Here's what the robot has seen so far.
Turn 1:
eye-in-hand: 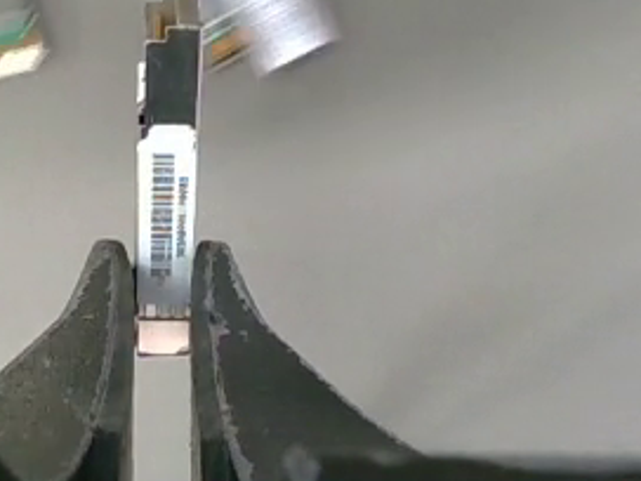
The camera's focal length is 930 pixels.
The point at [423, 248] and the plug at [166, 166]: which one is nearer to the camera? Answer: The plug at [166, 166] is closest.
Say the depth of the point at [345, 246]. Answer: That's 0.230 metres.
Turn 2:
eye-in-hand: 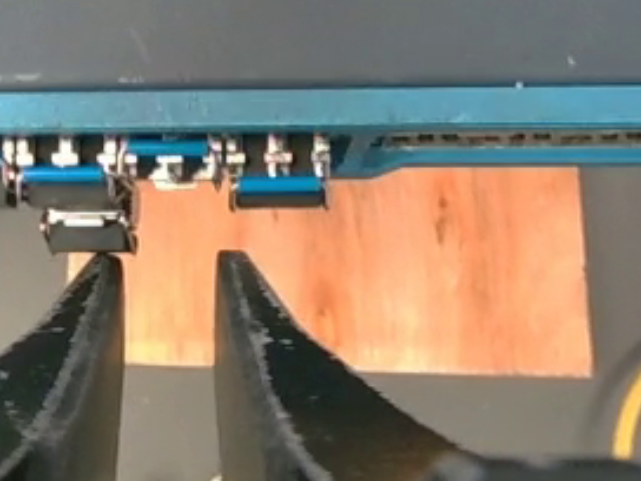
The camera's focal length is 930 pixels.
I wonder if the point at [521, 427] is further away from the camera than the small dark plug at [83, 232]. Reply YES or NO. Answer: YES.
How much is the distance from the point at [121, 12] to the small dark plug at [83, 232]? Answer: approx 0.035 metres
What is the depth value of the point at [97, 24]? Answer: About 0.116 metres from the camera.
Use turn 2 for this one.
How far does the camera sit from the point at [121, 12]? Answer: It's 0.116 metres away.
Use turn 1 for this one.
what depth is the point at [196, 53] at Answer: 0.121 metres.
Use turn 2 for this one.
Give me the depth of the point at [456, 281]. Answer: Roughly 0.405 metres from the viewpoint.
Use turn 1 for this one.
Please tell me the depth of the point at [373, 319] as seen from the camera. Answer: Close to 0.242 metres.
